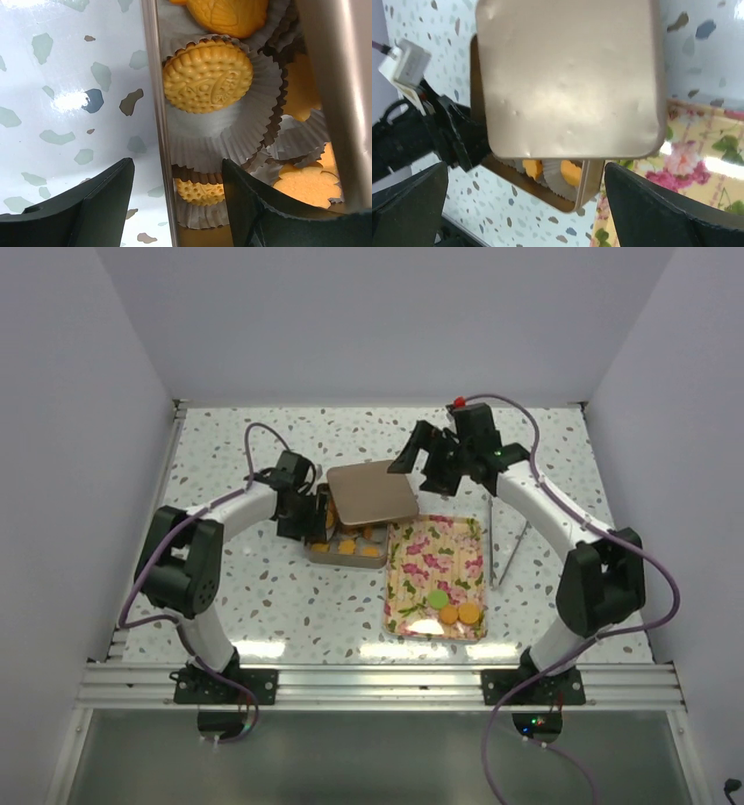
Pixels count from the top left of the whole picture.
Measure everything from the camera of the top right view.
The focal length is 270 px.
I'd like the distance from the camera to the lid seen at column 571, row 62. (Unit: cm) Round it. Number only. 23
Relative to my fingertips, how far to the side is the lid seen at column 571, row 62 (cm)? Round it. 4 right
